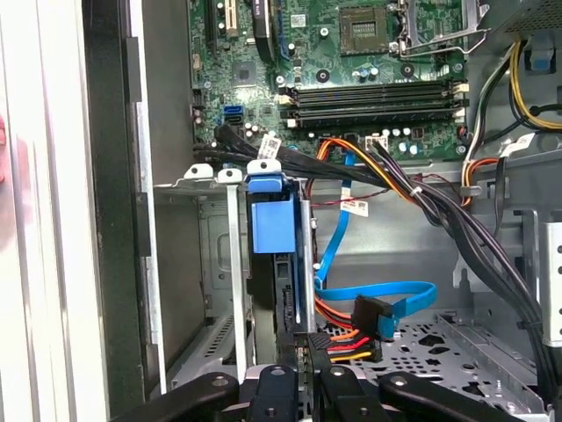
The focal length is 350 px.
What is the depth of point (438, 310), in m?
0.331
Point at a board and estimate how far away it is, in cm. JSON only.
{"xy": [231, 76], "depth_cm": 31.8}
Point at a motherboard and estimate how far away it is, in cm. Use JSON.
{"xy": [309, 70], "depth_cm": 31.5}
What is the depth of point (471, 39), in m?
0.294
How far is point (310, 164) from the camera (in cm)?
25.1
